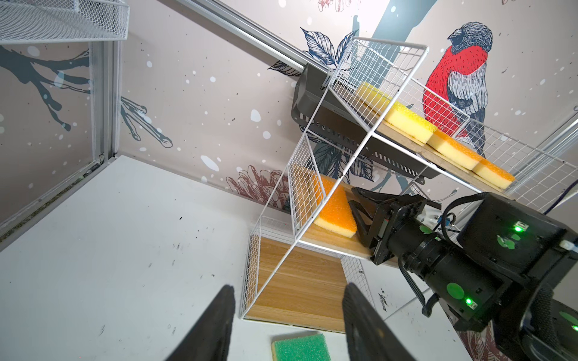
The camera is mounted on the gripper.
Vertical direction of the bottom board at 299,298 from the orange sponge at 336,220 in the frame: down
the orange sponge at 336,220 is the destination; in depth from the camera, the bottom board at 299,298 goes closer
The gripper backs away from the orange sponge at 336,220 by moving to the left.
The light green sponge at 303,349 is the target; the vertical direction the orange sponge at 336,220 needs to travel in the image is down.
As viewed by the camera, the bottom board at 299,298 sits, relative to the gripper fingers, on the right.
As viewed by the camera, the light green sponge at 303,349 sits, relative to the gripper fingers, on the right.
